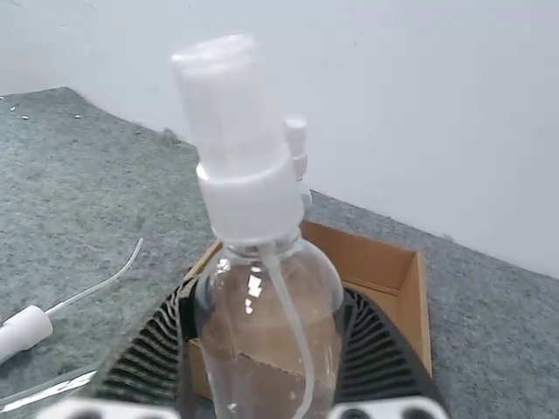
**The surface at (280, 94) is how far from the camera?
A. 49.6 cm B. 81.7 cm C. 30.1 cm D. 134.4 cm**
A. 49.6 cm

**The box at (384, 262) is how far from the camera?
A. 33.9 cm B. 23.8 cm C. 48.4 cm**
A. 33.9 cm

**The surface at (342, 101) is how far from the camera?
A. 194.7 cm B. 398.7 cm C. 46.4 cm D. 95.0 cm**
C. 46.4 cm

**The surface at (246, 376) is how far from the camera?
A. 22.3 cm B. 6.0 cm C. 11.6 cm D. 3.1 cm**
C. 11.6 cm

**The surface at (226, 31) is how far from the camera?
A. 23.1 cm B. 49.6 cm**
B. 49.6 cm

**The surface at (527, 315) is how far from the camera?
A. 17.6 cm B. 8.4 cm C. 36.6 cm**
C. 36.6 cm

